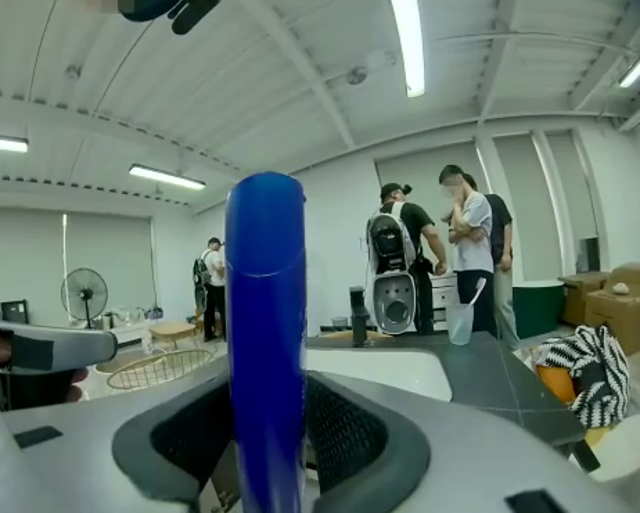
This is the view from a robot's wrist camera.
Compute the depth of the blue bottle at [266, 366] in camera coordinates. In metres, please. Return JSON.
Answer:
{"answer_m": 0.07}
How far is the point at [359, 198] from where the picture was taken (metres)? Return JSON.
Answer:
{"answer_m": 3.06}
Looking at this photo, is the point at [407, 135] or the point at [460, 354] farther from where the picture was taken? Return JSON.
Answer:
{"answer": "point at [407, 135]"}
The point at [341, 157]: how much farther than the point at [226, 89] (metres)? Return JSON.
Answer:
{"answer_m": 1.56}
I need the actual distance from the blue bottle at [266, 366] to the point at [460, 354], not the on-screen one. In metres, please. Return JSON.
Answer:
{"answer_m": 0.57}
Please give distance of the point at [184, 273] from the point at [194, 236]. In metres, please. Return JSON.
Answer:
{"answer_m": 0.92}
